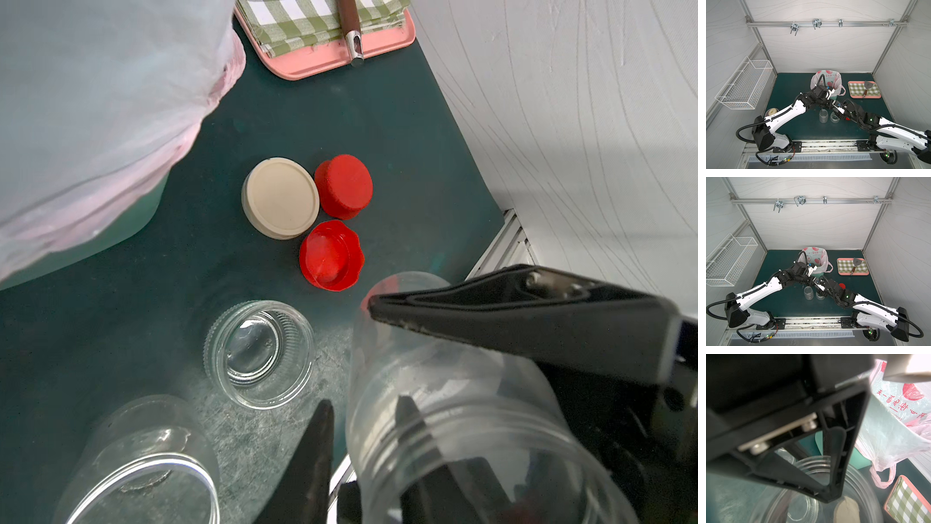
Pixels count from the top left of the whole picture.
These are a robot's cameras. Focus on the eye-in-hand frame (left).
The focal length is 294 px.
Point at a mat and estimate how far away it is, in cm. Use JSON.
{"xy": [108, 319], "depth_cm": 22.6}
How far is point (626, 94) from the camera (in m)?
0.428
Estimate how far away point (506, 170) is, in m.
0.589
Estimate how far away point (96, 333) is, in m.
0.220
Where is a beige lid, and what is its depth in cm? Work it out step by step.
Location: (282, 198)
Endpoints: (254, 226), (307, 172)
Size in pixels = sqrt((307 - 254)^2 + (226 - 172)^2) = 76 px
True size: about 8.0 cm
Distance = focal length * true size / size in pixels = 294 * 8.0 / 76 = 30.9 cm
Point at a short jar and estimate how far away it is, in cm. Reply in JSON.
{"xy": [260, 353], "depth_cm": 28.5}
